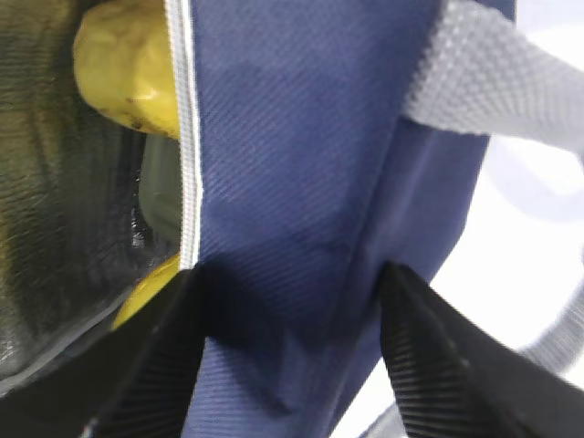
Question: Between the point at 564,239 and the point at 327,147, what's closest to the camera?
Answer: the point at 327,147

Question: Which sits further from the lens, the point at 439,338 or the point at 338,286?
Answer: the point at 338,286

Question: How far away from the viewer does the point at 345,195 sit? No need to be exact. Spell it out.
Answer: ten centimetres

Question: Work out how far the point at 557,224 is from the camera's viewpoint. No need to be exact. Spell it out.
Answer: twenty-four centimetres

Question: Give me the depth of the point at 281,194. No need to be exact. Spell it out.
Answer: ten centimetres

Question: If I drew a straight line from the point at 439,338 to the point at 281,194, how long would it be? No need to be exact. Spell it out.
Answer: four centimetres

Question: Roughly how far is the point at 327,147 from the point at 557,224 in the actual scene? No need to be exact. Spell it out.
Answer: twenty centimetres

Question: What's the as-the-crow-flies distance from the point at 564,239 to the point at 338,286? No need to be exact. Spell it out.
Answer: eighteen centimetres

